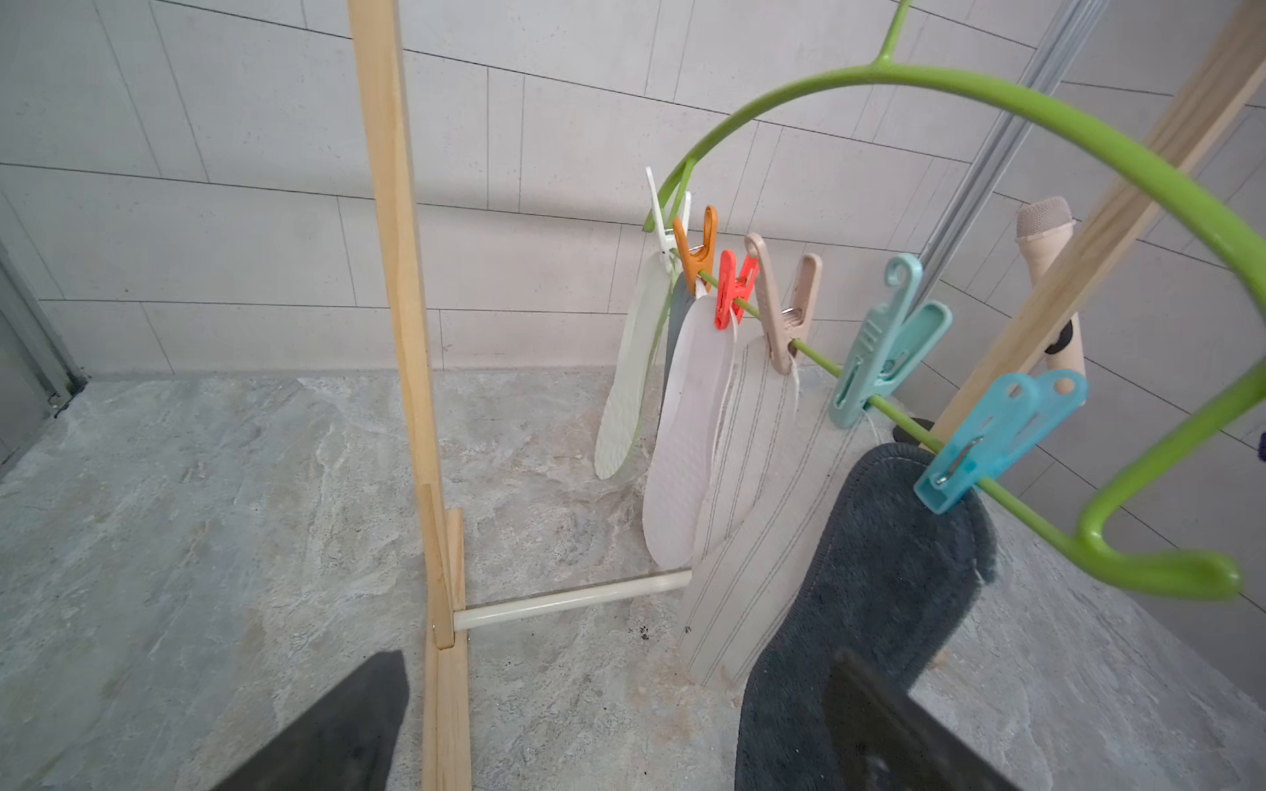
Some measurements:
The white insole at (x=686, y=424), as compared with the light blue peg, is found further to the left in the image.
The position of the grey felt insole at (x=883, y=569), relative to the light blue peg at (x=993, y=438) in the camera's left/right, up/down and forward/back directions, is 15mm to the left, 54mm down and 37mm forward.
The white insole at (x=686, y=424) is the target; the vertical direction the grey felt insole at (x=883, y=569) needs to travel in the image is up.
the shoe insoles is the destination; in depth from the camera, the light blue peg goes farther
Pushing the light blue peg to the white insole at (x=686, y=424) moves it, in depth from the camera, farther
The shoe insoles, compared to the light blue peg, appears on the left side in the image.
